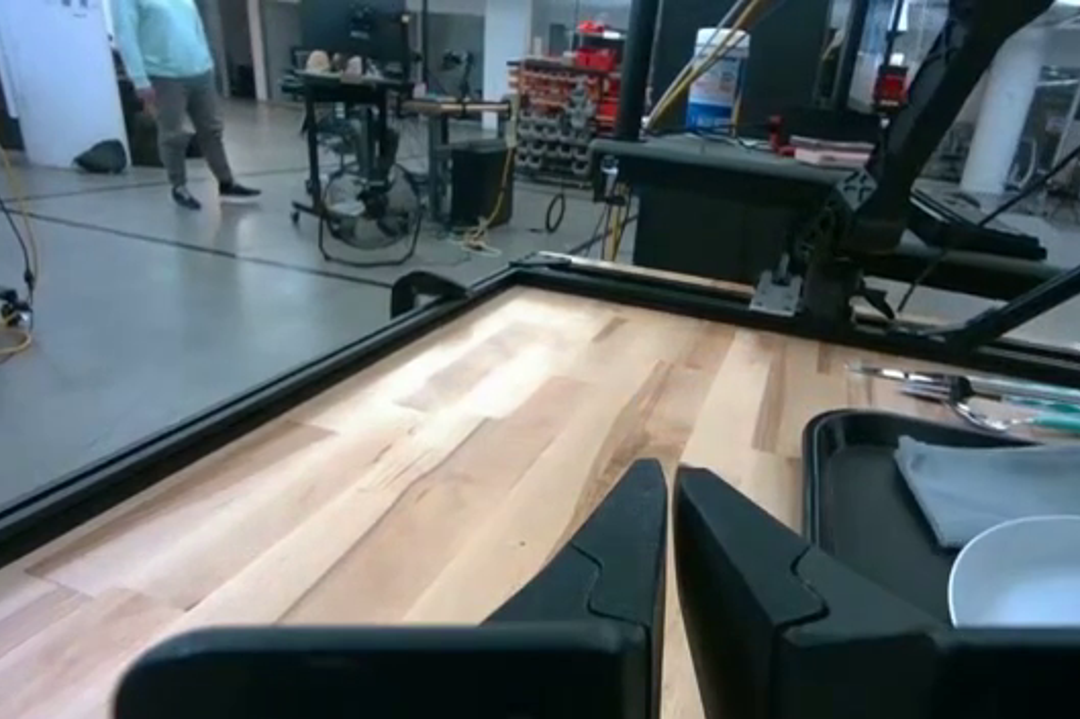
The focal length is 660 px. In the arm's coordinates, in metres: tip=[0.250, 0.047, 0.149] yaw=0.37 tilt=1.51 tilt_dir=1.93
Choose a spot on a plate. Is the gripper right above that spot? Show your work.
Plate: pixel (1023, 570)
Going straight down, the gripper lands: below the image
Gap right in the image ≈ 0.227 m
Gap up in the image ≈ 0.188 m
Image right, in the arm's axes = (cos(yaw), sin(yaw)) = (cos(0.37), sin(0.37)) = (0.932, 0.362)
Image up, in the arm's axes = (-sin(yaw), cos(yaw)) = (-0.362, 0.932)
Move = gap right × image right + gap up × image up = 0.227 × (0.932, 0.362) + 0.188 × (-0.362, 0.932) = (0.144, 0.257) m
Target = tip + move = (0.250, 0.047) + (0.144, 0.257) = (0.394, 0.304) m
Distance to move = √(0.144² + 0.257²) = 0.295 m
Lined up (within 0.02 m)? 0.295 ≥ 0.02, so no
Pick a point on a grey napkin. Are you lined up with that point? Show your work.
Grey napkin: pixel (978, 489)
Going straight down, the gripper lands: below the image
Gap right in the image ≈ 0.259 m
Gap up in the image ≈ 0.290 m
Image right, in the arm's axes = (cos(yaw), sin(yaw)) = (cos(0.37), sin(0.37)) = (0.932, 0.362)
Image up, in the arm's axes = (-sin(yaw), cos(yaw)) = (-0.362, 0.932)
Move = gap right × image right + gap up × image up = 0.259 × (0.932, 0.362) + 0.290 × (-0.362, 0.932) = (0.136, 0.364) m
Target = tip + move = (0.250, 0.047) + (0.136, 0.364) = (0.386, 0.411) m
Distance to move = √(0.136² + 0.364²) = 0.389 m
Lined up (within 0.02 m)? 0.389 ≥ 0.02, so no
